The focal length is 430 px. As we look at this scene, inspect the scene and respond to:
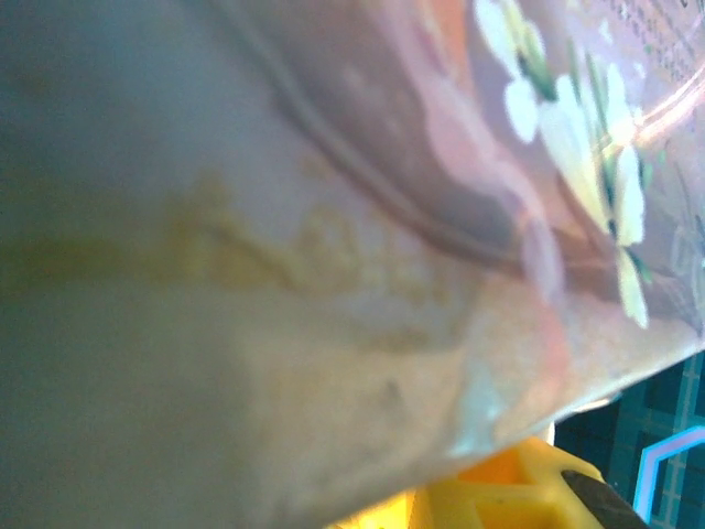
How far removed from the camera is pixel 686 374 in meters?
0.526

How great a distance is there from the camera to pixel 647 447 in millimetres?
531

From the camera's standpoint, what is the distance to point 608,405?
563mm

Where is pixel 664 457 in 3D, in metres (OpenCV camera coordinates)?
(0.385, 0.239, 0.523)

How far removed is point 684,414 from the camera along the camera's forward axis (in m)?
0.520

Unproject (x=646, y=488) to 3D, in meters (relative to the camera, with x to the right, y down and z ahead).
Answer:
(0.363, 0.278, 0.524)

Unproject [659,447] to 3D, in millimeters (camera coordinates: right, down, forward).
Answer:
(380, 228, 525)

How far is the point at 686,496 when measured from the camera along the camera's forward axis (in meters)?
0.507

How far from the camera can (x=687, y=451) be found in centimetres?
51.3

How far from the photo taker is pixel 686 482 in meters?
0.509

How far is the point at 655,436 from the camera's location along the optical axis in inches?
20.95

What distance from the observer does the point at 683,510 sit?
0.507 metres
